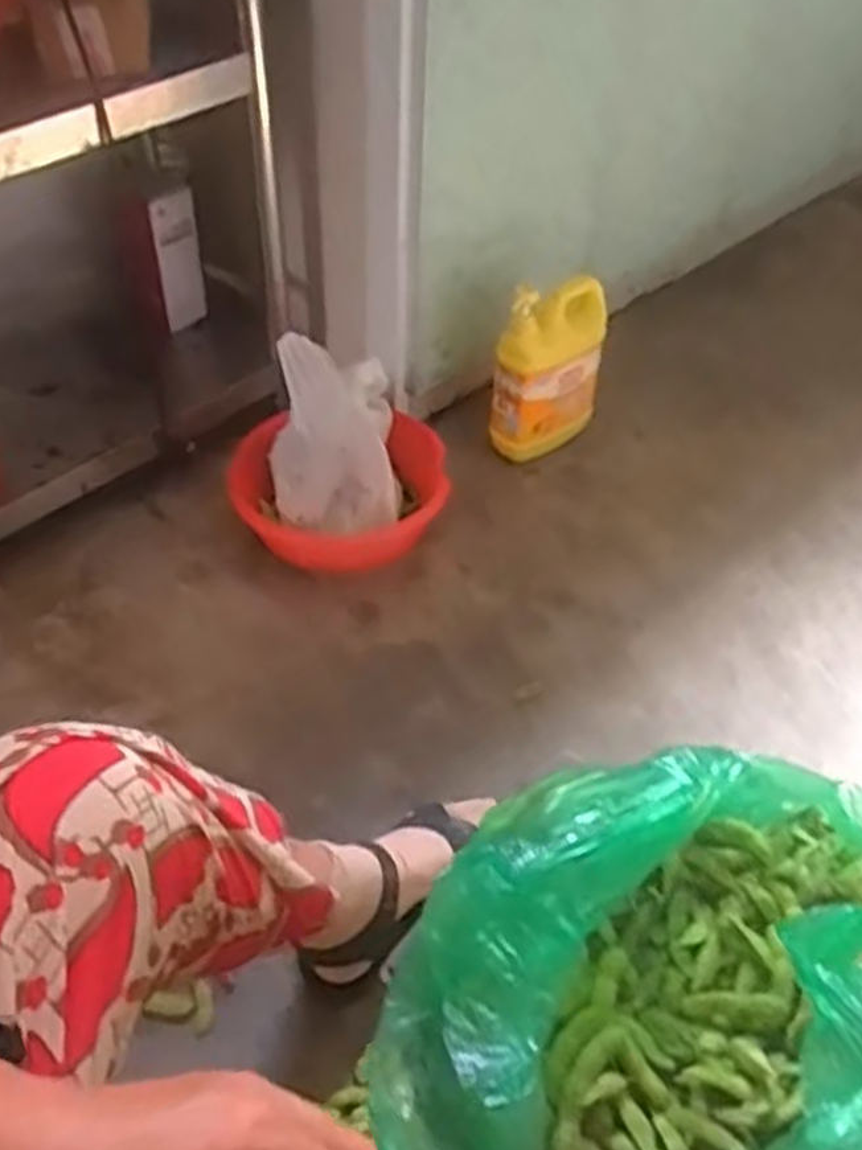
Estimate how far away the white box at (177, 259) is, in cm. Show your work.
Edges: (168, 190), (188, 328)
Real span: about 18.4 cm
Apparent span = sqrt((188 - 168)^2 + (328 - 190)^2) = 139 px
Focal length: about 1030 px
Distance from the camera = focal length * real span / apparent span = 1030 * 18.4 / 139 = 136.3 cm
